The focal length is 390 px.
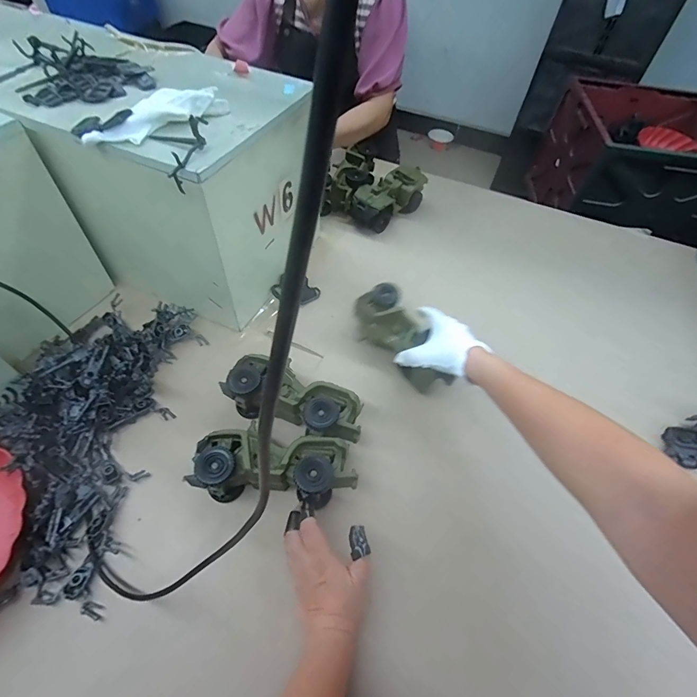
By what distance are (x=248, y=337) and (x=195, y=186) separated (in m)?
0.265

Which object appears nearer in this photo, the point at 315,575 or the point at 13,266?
the point at 315,575

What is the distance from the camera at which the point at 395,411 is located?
569 millimetres

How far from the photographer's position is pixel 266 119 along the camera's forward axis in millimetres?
512

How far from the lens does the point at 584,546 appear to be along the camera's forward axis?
0.444m

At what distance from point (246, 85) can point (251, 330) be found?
36.8 cm

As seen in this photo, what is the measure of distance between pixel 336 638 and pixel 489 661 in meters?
0.174

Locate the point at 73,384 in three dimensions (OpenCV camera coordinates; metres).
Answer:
(-0.362, 0.047, 0.507)

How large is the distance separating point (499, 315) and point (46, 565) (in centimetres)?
83.2

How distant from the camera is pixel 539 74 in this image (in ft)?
6.496

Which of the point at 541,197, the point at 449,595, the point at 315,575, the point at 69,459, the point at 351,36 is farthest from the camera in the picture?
the point at 541,197

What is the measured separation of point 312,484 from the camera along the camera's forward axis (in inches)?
17.27

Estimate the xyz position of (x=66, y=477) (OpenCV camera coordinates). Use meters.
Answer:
(-0.346, 0.158, 0.473)

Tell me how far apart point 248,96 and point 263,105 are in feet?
0.102

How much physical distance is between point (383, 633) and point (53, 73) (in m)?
0.835

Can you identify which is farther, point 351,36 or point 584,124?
point 584,124

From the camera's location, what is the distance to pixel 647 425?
24.16 inches

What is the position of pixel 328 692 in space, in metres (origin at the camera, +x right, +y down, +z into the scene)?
(-0.017, 0.286, 0.321)

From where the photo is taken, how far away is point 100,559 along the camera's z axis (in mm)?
441

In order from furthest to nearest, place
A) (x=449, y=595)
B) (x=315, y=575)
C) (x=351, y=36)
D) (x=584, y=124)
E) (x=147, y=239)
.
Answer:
(x=584, y=124) → (x=351, y=36) → (x=147, y=239) → (x=449, y=595) → (x=315, y=575)

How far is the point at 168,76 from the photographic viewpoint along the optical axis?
0.570m

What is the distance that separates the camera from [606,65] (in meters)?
1.654

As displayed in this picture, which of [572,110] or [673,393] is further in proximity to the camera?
[572,110]
